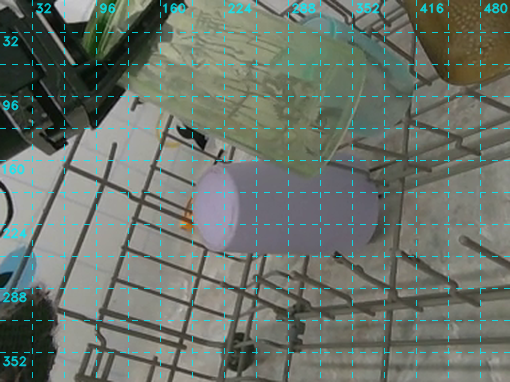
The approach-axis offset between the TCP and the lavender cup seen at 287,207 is 239 mm.
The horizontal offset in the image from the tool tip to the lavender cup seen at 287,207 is 10 mm to the left.
